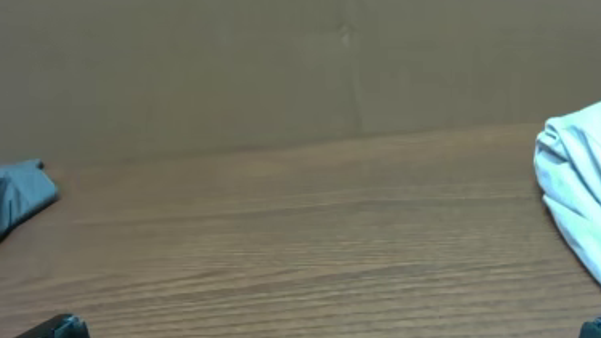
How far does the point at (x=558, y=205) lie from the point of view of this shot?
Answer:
39.7 cm
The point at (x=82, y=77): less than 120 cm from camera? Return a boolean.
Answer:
true
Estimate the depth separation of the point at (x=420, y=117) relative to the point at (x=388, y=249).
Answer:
18.2 cm
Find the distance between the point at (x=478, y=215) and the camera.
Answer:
44.4 cm
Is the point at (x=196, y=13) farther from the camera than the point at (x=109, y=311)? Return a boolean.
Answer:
true
